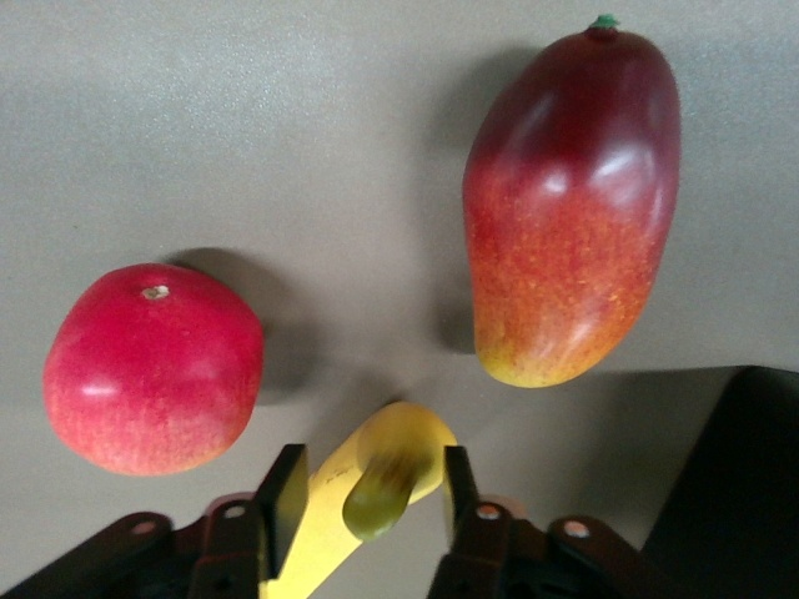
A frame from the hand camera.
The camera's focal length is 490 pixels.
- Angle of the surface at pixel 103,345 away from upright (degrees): 47
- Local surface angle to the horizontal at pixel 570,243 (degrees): 8
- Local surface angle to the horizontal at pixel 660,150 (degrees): 33
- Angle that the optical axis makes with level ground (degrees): 67
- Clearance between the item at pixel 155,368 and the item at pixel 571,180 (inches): 3.2
